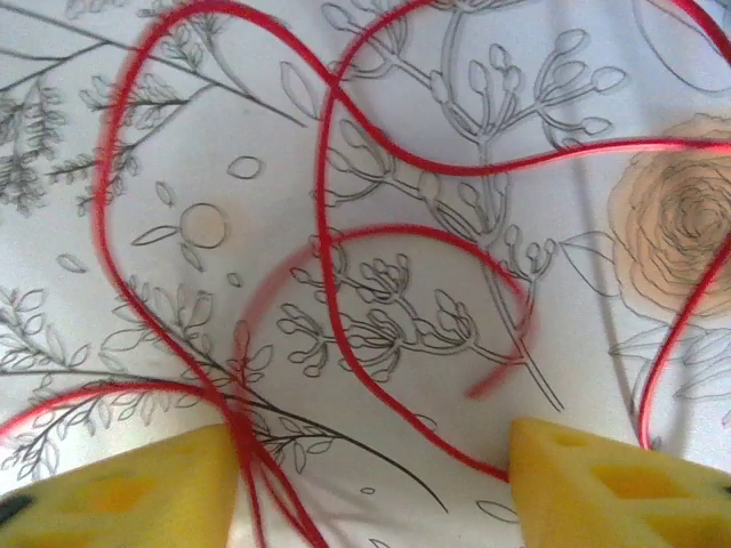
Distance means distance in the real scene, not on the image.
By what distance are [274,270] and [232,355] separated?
2.0cm

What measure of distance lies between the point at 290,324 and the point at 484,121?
5.4 centimetres

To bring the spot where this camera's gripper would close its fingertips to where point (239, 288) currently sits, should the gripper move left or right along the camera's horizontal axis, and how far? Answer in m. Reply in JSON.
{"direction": "left", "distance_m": 0.027}

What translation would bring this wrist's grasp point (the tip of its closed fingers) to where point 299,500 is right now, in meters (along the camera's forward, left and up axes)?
(0.003, 0.016, -0.014)

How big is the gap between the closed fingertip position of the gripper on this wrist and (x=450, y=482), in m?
0.02

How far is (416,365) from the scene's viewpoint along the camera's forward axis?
9.0 centimetres

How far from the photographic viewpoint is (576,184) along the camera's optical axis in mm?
84

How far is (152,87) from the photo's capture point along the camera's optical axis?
8.1 centimetres

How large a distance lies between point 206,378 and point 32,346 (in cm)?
3.6

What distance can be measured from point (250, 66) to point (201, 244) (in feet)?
0.11

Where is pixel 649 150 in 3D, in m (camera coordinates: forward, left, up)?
(0.083, -0.053, 0.023)

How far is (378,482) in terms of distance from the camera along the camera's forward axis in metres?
0.10

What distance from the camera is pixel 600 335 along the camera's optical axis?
0.09 m

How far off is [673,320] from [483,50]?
0.06m

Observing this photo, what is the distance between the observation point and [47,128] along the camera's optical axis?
0.08 meters

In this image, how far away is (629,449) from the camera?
0.07 meters

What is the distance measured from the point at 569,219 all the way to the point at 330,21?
2.26 inches

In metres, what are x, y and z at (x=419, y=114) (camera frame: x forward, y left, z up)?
(0.082, -0.009, 0.029)

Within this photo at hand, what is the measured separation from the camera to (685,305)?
0.289ft

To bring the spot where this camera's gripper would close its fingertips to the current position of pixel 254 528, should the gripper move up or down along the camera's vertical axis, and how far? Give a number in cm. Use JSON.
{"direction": "down", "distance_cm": 2.0}

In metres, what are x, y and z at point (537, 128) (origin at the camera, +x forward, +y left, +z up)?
(0.082, -0.031, 0.027)

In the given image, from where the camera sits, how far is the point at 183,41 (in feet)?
0.26
